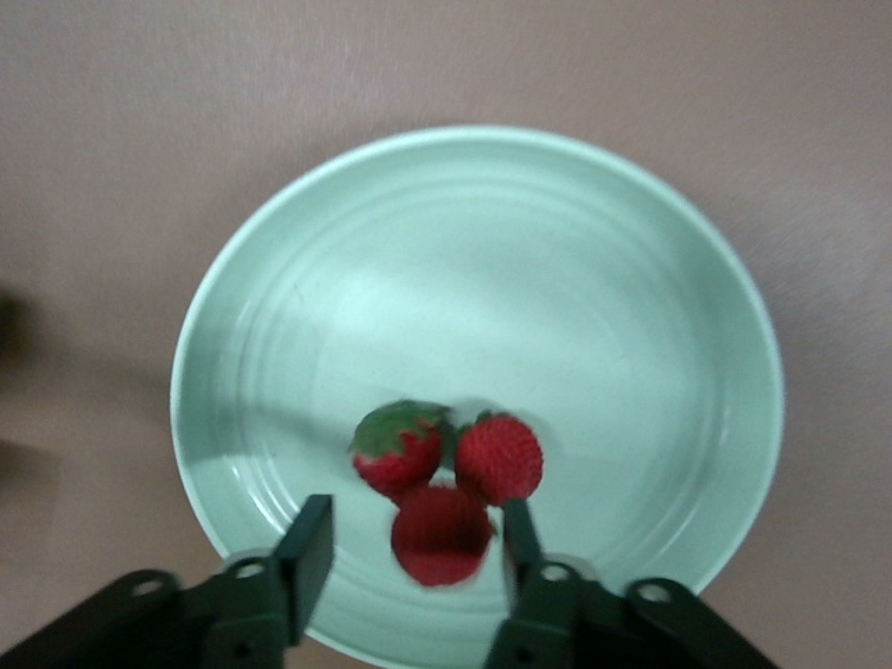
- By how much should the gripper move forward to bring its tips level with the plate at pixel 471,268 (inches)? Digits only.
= 0.9
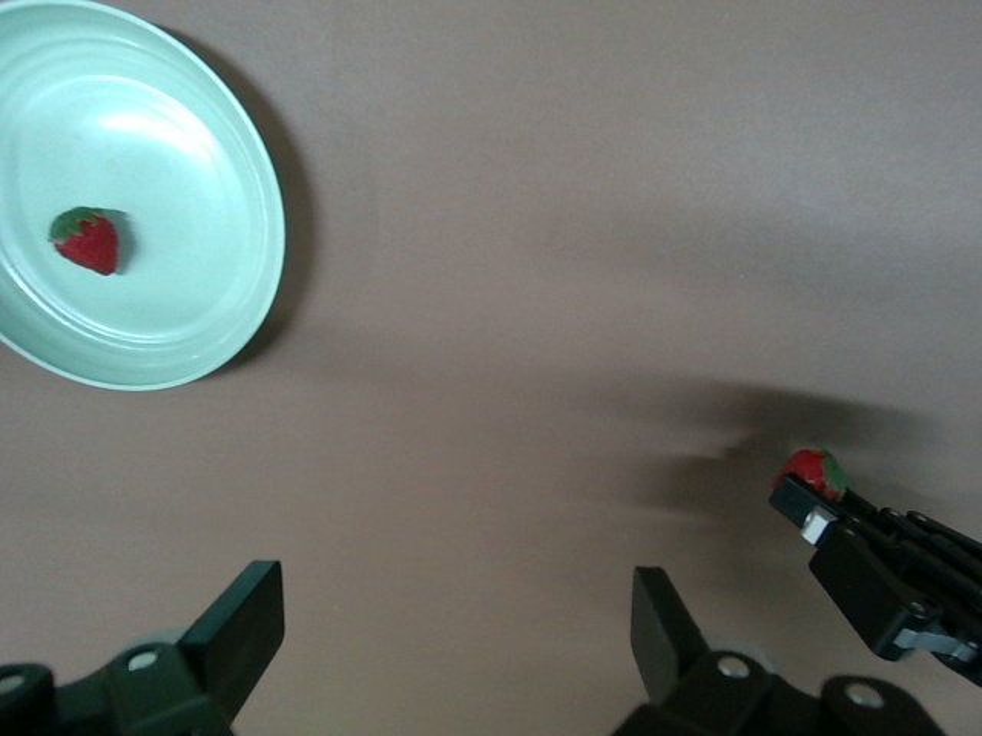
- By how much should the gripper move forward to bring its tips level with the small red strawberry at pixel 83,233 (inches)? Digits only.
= 6.2
